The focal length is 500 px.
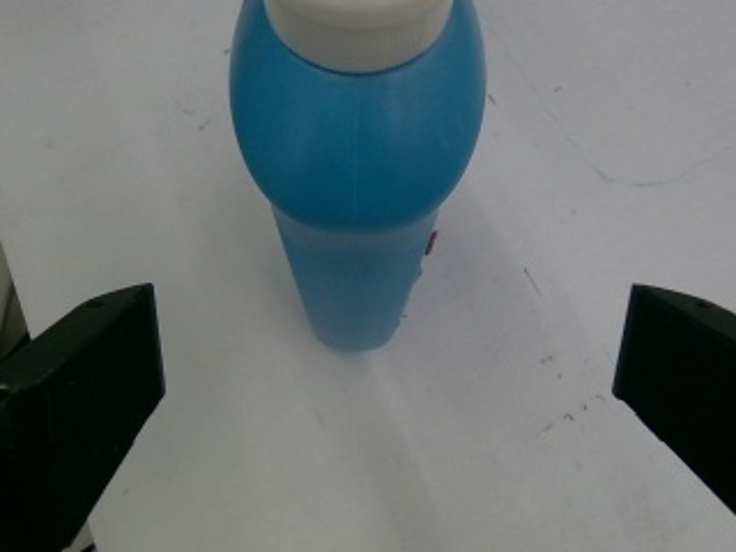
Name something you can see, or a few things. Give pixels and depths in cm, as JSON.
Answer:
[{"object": "bottle", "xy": [357, 173], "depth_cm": 9.1}]

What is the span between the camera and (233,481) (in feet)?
0.74

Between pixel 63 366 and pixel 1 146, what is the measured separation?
277mm

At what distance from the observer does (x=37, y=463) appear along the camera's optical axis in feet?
0.20

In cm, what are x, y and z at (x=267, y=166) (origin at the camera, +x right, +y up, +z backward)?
(-1.9, 2.1, -9.5)

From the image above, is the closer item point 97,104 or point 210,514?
point 210,514

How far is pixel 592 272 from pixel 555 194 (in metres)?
0.05

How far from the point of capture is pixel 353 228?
98 millimetres

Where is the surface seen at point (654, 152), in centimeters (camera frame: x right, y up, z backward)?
(15.6, 6.7, -28.0)

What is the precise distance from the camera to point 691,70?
0.973 feet

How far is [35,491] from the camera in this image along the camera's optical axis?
0.06 metres

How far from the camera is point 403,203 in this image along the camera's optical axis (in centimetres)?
9.5

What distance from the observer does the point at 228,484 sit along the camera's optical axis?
225 mm

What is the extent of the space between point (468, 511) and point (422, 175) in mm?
185

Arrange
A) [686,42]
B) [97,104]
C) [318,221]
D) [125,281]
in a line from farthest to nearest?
[686,42], [97,104], [125,281], [318,221]

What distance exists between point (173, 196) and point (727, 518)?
30.6 centimetres

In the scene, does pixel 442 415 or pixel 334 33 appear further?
pixel 442 415

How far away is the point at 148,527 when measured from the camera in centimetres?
21.9
